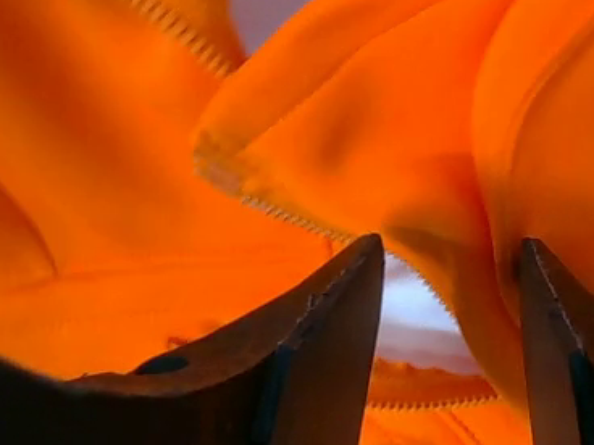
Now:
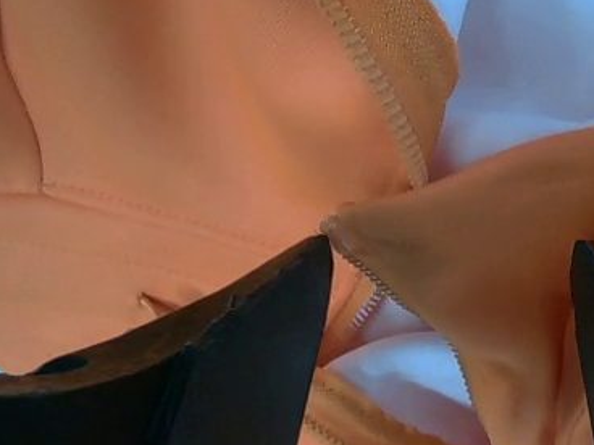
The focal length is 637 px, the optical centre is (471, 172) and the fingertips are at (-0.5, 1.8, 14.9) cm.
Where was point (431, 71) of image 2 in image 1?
out of view
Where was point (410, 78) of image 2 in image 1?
[195, 7]
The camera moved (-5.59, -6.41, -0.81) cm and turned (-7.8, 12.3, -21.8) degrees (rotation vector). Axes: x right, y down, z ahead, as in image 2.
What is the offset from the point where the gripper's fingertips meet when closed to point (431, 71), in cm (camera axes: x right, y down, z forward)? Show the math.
Match in image 1: out of view, so can't triangulate
Estimated depth: about 13.4 cm
Right of the camera = (x - centre x) * depth / focal length = (431 - 471) * 13.4 / 637 = -0.8 cm
Down from the camera = (y - centre y) * depth / focal length = (71 - 172) * 13.4 / 637 = -2.1 cm
From the fingertips = (right, down, depth) - fingertips = (-0.8, -2.1, 13.4) - (-0.5, 1.8, 14.9) = (-0.3, -3.9, -1.5) cm
Between the fingers? no
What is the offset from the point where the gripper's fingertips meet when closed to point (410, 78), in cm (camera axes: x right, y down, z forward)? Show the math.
Match in image 1: (195, 7)
Lens distortion: small
With the camera's turn undone = (195, 7) rotated by (7.8, -12.3, 21.8) degrees = (112, -253)
Shift in y = -253 - 78 = -331 px
Pixels from centre = -253 - 172 = -425 px
Depth = (focal length * move down - pixels from centre * move ahead) / shift = (637 * (-6.41) - (-425) * (-0.81)) / (-331) = (-4083.17 - 344.25) / (-331) = -4427.42 / (-331) = 13.4 cm
Right of the camera = (x - centre x) * depth / focal length = (410 - 471) * 13.4 / 637 = -1.3 cm
Down from the camera = (y - centre y) * depth / focal length = (78 - 172) * 13.4 / 637 = -2.0 cm
From the fingertips = (right, down, depth) - fingertips = (-1.3, -2.0, 13.4) - (-0.5, 1.8, 14.9) = (-0.8, -3.8, -1.5) cm
Between the fingers? no
